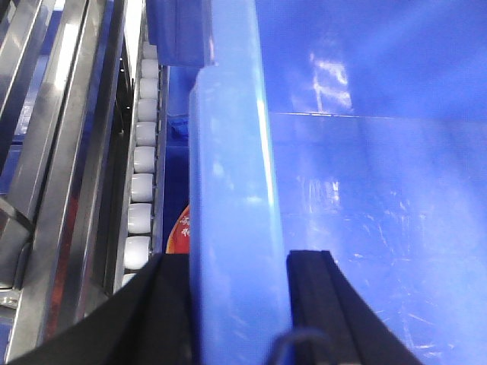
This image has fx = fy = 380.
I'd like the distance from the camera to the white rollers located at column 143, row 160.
40.9 cm.
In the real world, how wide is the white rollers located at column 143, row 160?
2.2 cm.
